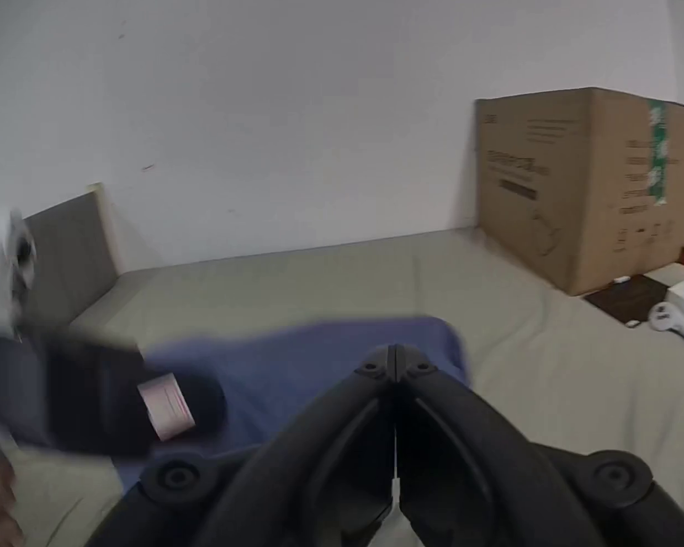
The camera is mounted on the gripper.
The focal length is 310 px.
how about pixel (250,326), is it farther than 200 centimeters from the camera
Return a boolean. false
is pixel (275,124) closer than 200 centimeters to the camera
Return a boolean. true
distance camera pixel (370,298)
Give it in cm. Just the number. 78.7
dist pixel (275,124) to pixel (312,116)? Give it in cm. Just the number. 13.5
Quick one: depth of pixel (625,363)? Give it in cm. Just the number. 40.3
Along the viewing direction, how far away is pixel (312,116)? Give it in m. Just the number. 0.981
